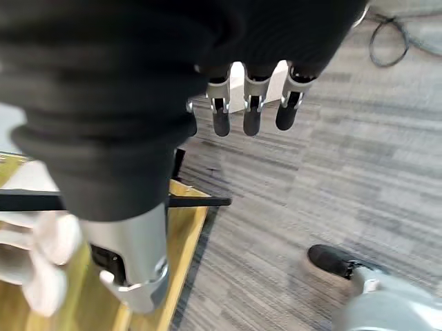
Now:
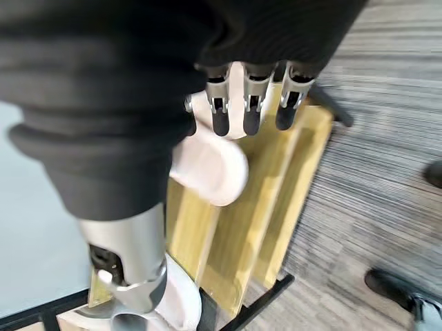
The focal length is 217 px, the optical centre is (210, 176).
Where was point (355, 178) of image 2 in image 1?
[226, 249]
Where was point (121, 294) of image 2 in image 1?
on the gripper
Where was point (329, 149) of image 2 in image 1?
[208, 222]
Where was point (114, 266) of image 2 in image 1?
on the gripper
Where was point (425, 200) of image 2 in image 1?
[270, 270]
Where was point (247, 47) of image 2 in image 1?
on the gripper
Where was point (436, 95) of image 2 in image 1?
[273, 189]
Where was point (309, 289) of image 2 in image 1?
out of view
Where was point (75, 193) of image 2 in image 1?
on the gripper
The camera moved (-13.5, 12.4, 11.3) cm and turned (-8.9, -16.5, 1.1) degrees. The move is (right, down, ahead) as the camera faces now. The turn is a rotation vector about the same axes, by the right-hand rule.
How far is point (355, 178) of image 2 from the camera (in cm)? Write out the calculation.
In image 1: (226, 249)
Lens distortion: small
Corrected for the turn = (226, 249) rotated by (8.9, 16.5, -1.1) degrees = (291, 215)
Parallax in x = 291 - 355 = -64 px
Pixels from centre = 291 - 210 = 81 px
Depth = (focal length * move right - pixels from centre * move ahead) / parallax = (217 * (-13.5) - 81 * 11.3) / (-64) = (-2929.5 - 915.3) / (-64) = -3844.8 / (-64) = 60.1 cm
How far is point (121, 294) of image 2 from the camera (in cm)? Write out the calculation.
In image 1: it moves with the camera, so can't triangulate
Depth by eye: about 7.7 cm
